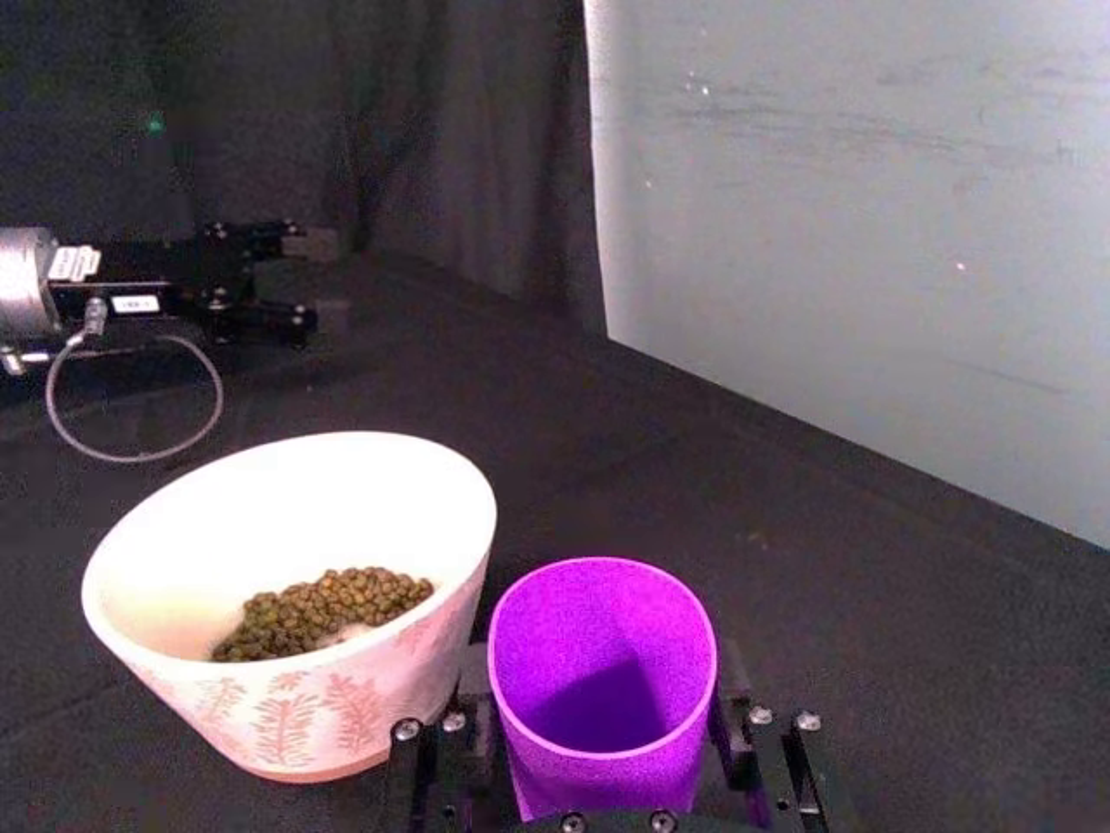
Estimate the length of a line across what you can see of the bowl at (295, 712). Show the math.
Real size ≈ 12.8 cm
Edge pixels: (179, 716), (447, 448)
Size in pixels = sqrt((447 - 179)^2 + (716 - 448)^2) = 379 px
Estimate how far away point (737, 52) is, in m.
0.72
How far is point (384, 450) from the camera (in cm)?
28.9
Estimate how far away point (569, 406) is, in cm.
47.4
